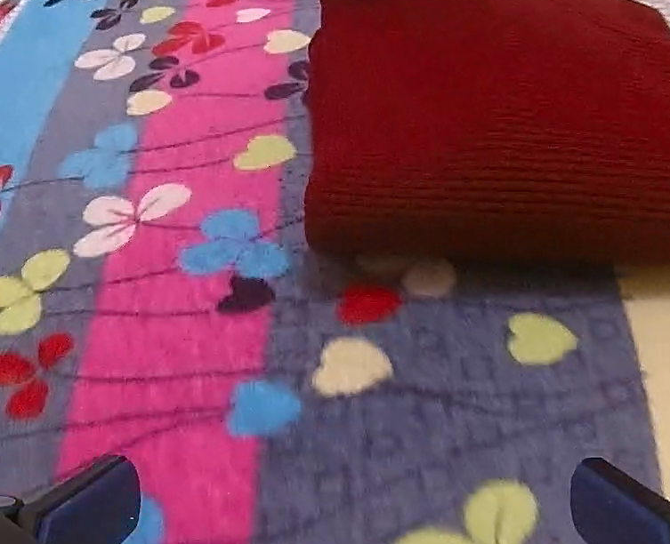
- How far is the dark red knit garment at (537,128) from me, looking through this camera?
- 36.5 centimeters
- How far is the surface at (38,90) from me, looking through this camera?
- 56.0 centimeters
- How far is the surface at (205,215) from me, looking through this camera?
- 44.2 centimeters
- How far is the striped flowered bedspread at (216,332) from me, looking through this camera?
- 38.3 centimeters
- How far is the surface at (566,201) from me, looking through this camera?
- 35.2 centimeters
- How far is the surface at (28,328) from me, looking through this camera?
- 39.2 centimeters
